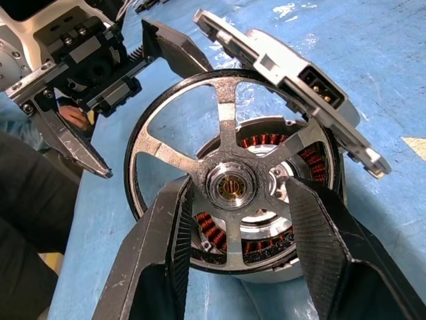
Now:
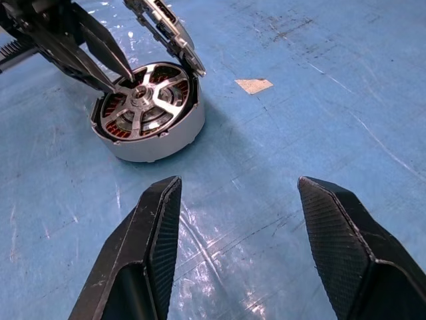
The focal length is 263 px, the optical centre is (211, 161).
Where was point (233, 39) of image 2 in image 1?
[398, 64]
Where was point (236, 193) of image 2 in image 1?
out of view
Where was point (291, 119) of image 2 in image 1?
out of view
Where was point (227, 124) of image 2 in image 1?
[389, 225]
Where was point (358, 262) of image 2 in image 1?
on the gripper
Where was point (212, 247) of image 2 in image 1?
out of view
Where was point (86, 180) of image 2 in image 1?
hidden
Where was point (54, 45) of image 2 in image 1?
moved
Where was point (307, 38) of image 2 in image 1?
out of view
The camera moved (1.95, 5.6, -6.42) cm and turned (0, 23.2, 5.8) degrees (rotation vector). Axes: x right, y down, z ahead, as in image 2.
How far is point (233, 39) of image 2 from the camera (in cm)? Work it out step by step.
In image 1: (398, 64)
Lens distortion: small
Without the rotation = (398, 64) rotated by (0, -23.2, -5.8) degrees = (260, 69)
Parallax in y = 69 - 39 = 30 px
Pixels from centre = 69 - 161 = -92 px
Depth = (focal length * move down - pixels from centre * move ahead) / parallax = (263 * 5.6 - (-92) * (-6.42)) / 30 = (1472.8 - 590.64) / 30 = 882.16 / 30 = 29.4 cm
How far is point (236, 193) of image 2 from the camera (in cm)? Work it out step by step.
In image 1: out of view, so can't triangulate
Estimated depth ≈ 18.1 cm
